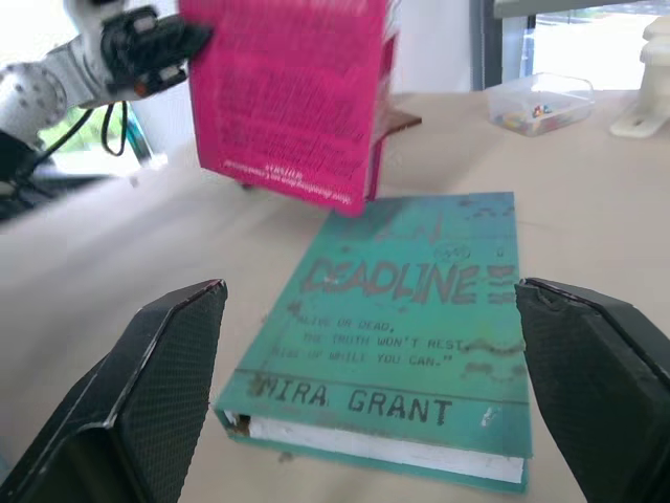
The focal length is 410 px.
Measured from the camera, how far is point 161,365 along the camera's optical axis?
2.64 inches

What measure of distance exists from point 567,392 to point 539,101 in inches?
22.72

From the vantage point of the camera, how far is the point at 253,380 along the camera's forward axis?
0.831ft

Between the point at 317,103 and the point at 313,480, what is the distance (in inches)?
9.90

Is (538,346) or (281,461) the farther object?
(281,461)

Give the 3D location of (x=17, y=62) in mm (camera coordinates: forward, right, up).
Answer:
(354, -272, 164)

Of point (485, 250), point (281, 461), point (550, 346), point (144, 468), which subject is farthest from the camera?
point (485, 250)

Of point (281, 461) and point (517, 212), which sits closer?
point (281, 461)

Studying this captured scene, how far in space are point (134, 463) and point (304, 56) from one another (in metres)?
0.296

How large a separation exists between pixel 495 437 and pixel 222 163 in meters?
0.314

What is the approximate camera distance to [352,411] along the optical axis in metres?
0.221

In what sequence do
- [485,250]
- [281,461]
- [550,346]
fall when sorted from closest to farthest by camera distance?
[550,346], [281,461], [485,250]

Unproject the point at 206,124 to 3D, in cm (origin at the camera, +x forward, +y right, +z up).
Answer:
(37.4, -11.2, 11.6)

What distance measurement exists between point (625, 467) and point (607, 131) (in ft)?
1.721

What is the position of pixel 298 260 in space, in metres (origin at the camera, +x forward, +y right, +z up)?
(0.403, -0.030, -0.009)

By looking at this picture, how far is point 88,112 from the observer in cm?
39.2

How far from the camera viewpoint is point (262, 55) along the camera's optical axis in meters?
0.315

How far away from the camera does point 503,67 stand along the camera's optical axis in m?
0.868

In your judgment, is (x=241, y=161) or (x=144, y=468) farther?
(x=241, y=161)

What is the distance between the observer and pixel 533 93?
0.568 m

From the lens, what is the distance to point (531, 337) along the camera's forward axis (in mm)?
92

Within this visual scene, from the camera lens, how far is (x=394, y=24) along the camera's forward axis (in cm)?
27.8

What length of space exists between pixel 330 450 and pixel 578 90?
1.889 ft
